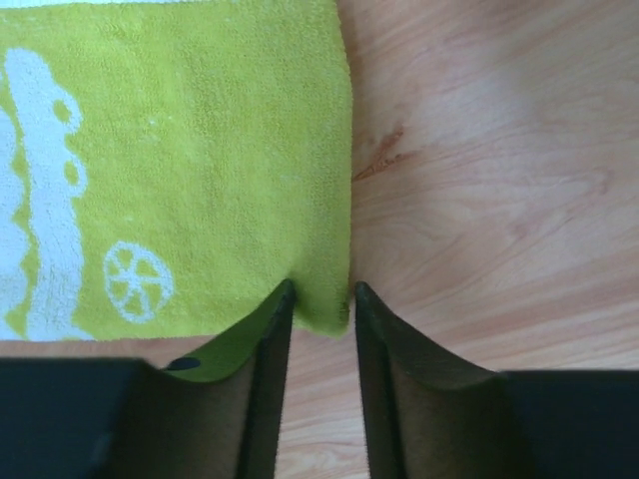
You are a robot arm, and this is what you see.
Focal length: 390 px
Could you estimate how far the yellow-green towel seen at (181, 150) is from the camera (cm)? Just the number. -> 13.5
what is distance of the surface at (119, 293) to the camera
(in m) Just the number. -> 0.160
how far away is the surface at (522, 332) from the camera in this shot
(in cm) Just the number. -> 14.7
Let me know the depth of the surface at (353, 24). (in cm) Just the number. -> 11.7
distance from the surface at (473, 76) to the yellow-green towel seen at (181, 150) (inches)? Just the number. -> 3.9
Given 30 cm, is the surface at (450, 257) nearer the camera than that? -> Yes
